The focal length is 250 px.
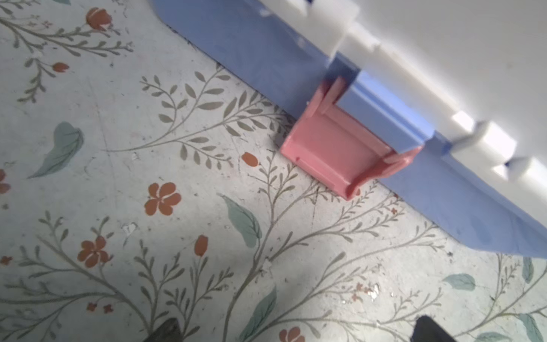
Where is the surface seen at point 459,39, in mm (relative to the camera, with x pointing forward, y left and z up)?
(62, -47, 31)

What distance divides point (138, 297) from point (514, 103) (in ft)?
0.525

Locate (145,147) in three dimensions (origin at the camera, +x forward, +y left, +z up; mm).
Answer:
(137, 64, 11)

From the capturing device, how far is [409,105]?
0.266 ft

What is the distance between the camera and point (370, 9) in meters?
0.070

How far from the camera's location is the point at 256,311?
0.425 ft

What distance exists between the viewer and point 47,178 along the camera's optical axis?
12.8cm

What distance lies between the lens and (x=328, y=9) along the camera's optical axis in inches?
2.80

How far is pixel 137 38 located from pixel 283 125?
88mm

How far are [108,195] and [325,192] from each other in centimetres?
11.1

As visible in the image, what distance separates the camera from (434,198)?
0.126 meters

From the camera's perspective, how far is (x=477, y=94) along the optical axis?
0.069 m

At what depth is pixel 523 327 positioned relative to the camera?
15.2 cm

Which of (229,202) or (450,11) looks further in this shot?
(229,202)

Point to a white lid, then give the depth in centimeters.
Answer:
[521,38], 5.4 centimeters

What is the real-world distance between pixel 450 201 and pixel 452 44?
0.082 m

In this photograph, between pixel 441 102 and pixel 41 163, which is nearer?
pixel 441 102

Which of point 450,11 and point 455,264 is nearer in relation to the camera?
point 450,11
